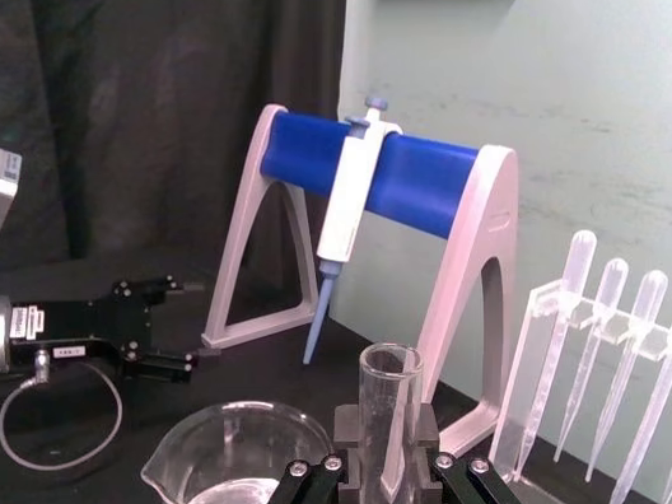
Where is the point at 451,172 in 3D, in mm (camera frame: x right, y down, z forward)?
(86, -59, 374)

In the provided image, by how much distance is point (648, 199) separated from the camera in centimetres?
63.0

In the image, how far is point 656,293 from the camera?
0.291 m

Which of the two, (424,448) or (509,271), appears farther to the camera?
(509,271)

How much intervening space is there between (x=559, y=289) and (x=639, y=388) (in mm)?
474

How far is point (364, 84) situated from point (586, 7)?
0.393 m

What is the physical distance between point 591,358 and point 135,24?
73.2 cm

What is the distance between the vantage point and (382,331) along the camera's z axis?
1026 millimetres

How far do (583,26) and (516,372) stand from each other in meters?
0.518

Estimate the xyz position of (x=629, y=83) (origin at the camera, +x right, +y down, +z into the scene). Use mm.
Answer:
(368, -212, 621)

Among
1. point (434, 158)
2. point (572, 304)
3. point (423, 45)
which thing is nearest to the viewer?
point (572, 304)

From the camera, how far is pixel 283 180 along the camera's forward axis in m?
0.519

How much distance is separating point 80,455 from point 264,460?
20.1cm

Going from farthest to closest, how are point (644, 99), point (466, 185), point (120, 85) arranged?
1. point (120, 85)
2. point (644, 99)
3. point (466, 185)

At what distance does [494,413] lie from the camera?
479mm

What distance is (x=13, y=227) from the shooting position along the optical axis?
711 mm

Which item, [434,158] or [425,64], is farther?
[425,64]

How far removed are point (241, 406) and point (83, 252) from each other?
0.608m

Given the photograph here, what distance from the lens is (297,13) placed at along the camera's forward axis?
0.842 metres

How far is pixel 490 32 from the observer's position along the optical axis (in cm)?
74.2

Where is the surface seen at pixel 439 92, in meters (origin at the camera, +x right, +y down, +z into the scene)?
(0.170, -0.262, 0.823)

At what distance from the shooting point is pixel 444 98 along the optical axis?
818 mm

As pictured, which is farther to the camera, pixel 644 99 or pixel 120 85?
pixel 120 85
